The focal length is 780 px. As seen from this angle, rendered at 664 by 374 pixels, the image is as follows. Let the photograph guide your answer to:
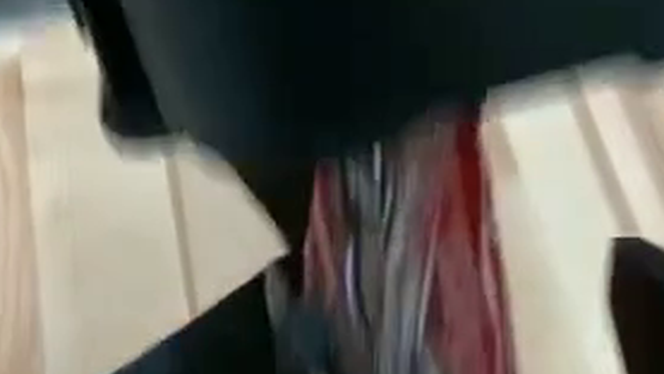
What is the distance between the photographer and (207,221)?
275 mm

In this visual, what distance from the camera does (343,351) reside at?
0.094m

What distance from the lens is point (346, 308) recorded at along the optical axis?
0.096 meters

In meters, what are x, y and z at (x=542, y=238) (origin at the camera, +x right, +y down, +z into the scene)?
(0.084, 0.020, 0.303)

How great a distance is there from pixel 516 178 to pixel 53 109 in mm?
176

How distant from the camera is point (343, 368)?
3.69 inches

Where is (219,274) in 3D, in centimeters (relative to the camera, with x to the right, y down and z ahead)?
(-3.7, 2.9, 26.8)

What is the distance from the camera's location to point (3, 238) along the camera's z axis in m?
0.257

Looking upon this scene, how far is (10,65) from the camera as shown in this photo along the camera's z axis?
0.283 metres

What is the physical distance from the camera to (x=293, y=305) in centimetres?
8.7

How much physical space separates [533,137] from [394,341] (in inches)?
9.47

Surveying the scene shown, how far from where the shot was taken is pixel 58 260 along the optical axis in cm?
25.8

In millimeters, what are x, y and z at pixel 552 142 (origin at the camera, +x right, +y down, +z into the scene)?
(94, -19, 321)

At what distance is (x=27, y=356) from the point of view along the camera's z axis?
0.800 feet

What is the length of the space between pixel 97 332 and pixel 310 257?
17.1cm

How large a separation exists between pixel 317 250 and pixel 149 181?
18.9 cm
